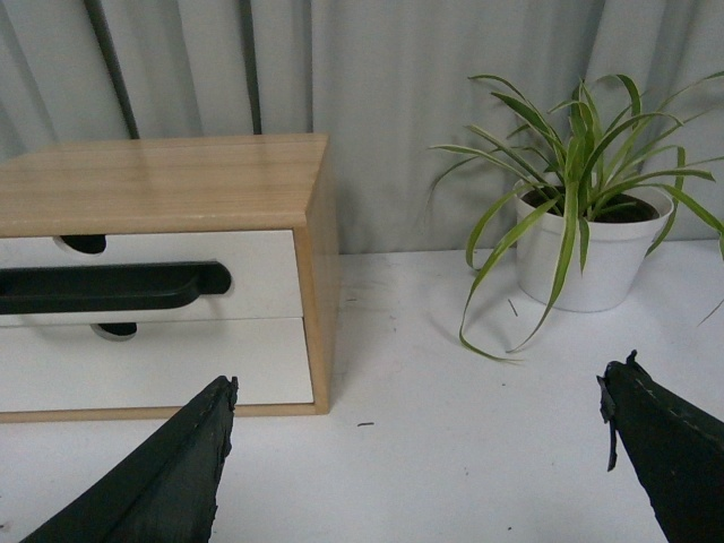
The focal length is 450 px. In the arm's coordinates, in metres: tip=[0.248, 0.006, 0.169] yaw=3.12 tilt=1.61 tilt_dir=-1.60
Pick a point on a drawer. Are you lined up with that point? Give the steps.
Drawer: pixel (266, 272)
Going straight down, the gripper lands: below the image
Gap right in the image ~ -0.085 m
Gap up in the image ~ 0.233 m
Image right, in the arm's axes = (cos(yaw), sin(yaw)) = (cos(3.12), sin(3.12)) = (-1.000, 0.022)
Image up, in the arm's axes = (-sin(yaw), cos(yaw)) = (-0.022, -1.000)
Move = gap right * image right + gap up * image up = -0.085 * (-1.000, 0.022) + 0.233 * (-0.022, -1.000) = (0.080, -0.235) m
Goal = tip + move = (0.248, 0.006) + (0.080, -0.235) = (0.328, -0.229) m
Distance to move = sqrt(0.080**2 + (-0.235)**2) = 0.248 m
Lined up (within 0.02 m)? 0.248 >= 0.02, so no
